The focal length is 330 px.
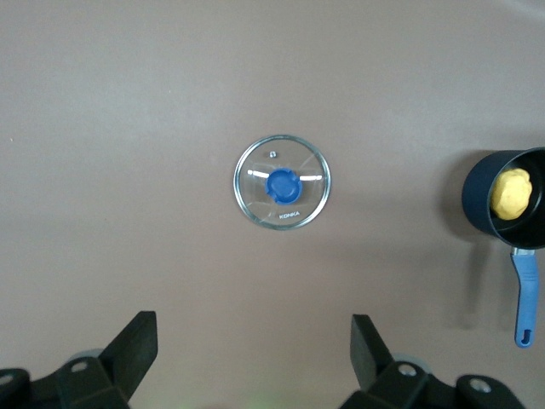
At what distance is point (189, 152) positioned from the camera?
1.927 ft

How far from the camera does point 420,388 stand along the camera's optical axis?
0.096 metres

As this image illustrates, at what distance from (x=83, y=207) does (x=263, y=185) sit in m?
0.332

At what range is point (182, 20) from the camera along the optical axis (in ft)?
1.807

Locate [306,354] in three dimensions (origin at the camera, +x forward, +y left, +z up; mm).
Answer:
(658, -62, -292)

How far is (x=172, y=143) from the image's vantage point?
58.4cm

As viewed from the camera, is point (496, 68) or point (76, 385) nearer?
point (76, 385)

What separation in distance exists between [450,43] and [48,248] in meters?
0.813

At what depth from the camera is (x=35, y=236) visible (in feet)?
1.979

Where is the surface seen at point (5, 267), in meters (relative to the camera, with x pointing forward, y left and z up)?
(0.611, 0.503, -0.110)

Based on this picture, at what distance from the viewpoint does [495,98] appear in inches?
23.13

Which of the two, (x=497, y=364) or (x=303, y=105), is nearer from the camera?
(x=303, y=105)

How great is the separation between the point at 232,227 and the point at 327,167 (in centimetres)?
20.6

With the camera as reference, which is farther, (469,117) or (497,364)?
(497,364)

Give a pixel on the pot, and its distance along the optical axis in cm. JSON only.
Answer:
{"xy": [477, 201], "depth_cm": 56.1}

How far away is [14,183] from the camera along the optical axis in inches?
23.08

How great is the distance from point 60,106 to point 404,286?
2.333 feet

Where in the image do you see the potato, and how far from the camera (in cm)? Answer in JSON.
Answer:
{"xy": [511, 194], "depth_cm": 55.6}

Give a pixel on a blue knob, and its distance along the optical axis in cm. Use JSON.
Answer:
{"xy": [281, 182], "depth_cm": 56.0}

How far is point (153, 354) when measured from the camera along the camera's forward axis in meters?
0.149
